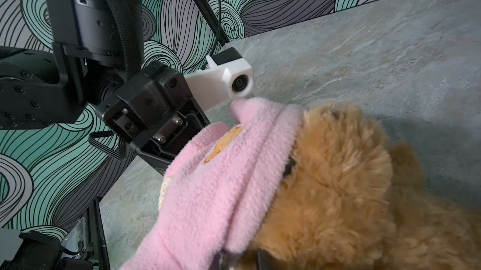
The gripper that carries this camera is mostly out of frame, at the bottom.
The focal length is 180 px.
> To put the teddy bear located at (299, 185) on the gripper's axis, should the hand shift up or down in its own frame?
up
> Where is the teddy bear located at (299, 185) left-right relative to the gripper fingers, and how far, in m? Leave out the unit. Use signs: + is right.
0.030
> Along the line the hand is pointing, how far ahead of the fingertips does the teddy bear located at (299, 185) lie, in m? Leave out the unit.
0.013
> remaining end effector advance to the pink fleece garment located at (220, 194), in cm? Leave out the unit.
0.9
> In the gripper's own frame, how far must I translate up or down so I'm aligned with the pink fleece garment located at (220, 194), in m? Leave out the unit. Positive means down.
-0.032
